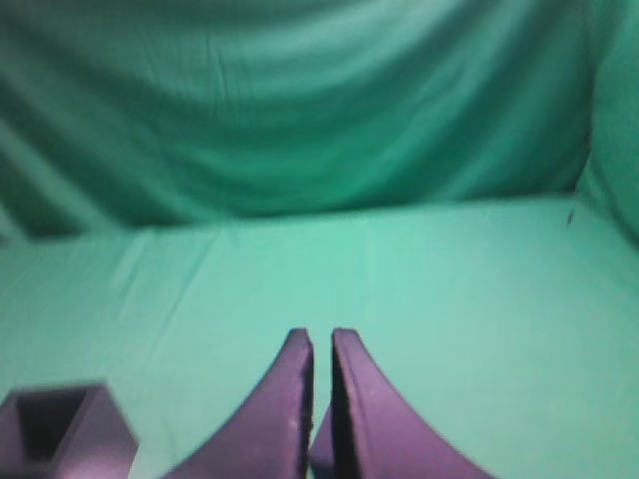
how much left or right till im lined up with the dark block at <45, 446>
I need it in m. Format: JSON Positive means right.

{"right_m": -0.217}

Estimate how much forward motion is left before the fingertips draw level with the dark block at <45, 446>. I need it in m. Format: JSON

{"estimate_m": 0.194}

